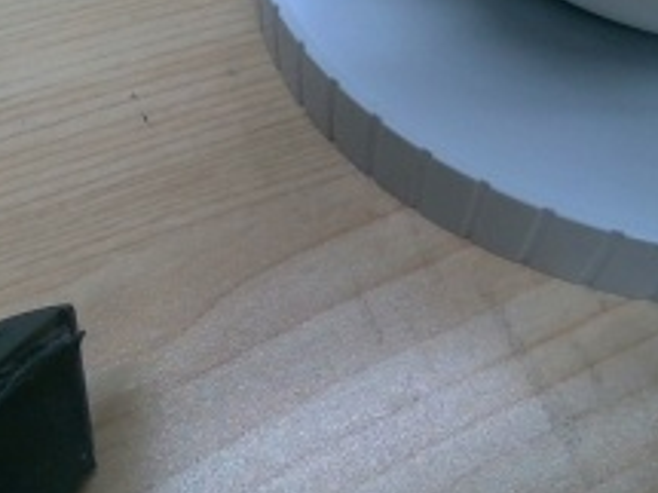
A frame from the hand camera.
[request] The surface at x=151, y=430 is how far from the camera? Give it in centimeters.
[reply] The camera is 10.1 centimetres from the surface at x=151, y=430.
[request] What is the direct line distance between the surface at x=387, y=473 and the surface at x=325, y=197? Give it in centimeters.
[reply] It's about 5.1 centimetres.
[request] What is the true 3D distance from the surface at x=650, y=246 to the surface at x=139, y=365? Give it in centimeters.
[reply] ~8.2 centimetres
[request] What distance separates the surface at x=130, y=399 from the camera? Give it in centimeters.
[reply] Approximately 10.4 centimetres.
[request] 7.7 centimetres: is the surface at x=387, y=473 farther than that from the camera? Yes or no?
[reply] Yes.
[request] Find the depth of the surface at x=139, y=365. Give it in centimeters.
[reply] That's 10.7 centimetres.
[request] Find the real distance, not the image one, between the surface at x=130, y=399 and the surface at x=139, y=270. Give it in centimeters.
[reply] It's about 2.3 centimetres.
